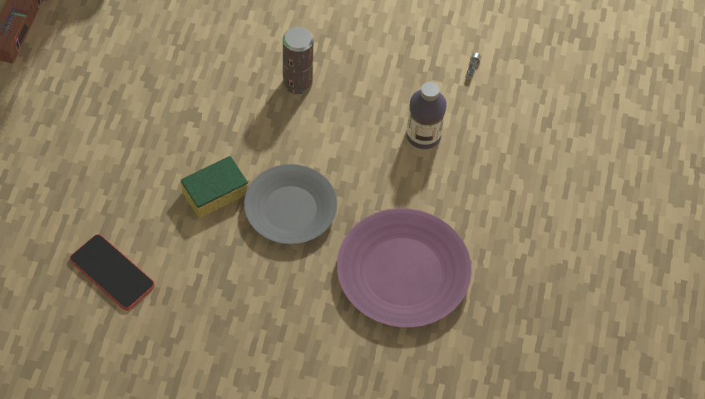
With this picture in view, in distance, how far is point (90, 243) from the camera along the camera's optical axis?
2.313 m

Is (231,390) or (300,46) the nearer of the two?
(231,390)

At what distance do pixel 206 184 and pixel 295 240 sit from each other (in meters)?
0.178

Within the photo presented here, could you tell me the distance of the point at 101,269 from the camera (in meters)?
2.289

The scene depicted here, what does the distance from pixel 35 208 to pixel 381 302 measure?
1.980 ft

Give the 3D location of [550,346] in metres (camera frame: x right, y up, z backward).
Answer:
(0.319, -0.236, -2.259)

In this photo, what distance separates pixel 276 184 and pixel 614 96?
0.635 metres

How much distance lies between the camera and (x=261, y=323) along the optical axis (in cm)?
225.9

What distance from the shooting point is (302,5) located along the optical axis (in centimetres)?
259.8

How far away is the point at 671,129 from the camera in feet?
8.159

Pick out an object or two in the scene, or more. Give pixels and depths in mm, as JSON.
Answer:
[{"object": "phone", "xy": [112, 272], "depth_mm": 2288}]

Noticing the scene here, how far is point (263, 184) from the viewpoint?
7.804 ft

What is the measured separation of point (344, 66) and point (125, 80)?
39.3 centimetres

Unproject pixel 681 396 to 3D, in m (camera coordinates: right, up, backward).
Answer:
(0.521, -0.312, -2.223)

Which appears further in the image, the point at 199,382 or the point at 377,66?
the point at 377,66

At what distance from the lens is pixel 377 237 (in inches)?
92.16

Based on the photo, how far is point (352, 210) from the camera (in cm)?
237.5
